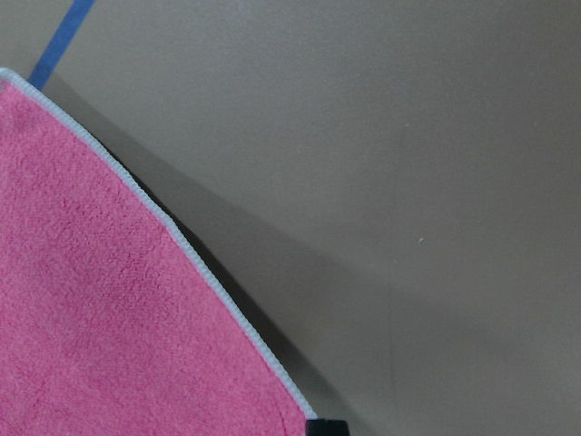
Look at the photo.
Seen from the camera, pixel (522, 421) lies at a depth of 0.19 m.
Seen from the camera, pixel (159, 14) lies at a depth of 0.20 m.
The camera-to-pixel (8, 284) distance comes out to 0.22 m.
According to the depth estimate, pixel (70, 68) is 0.22 m from the camera.
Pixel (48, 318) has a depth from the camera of 0.21 m.
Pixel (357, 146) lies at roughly 0.19 m from the camera.
